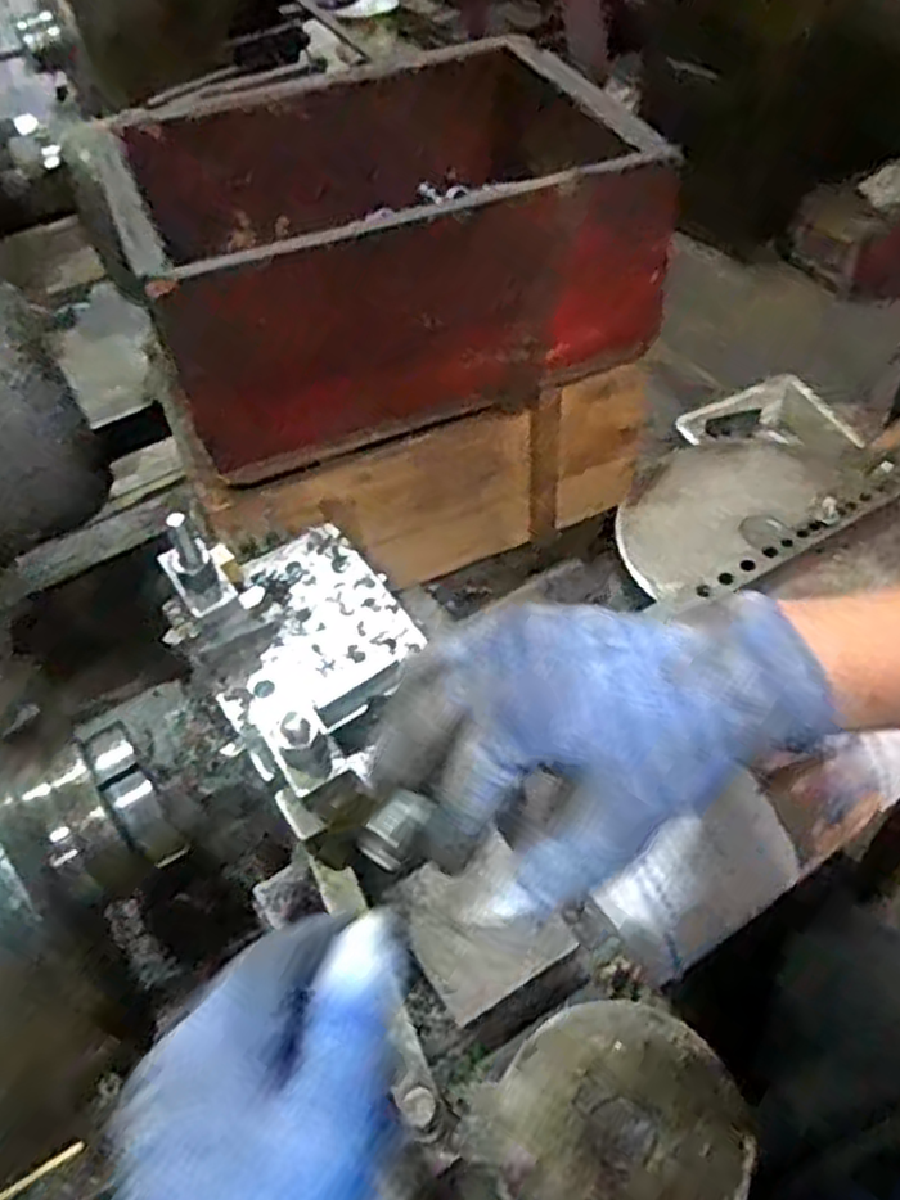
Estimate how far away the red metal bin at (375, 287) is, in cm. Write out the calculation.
Edge pixels: (151, 312), (679, 152)
Actual size ≈ 40.5 cm
Size in pixels = √((679 - 151)² + (312 - 152)²) = 552 px
Focal length ≈ 930 px
Depth = focal length · actual size / size in pixels = 930 · 40.5 / 552 = 68.2 cm
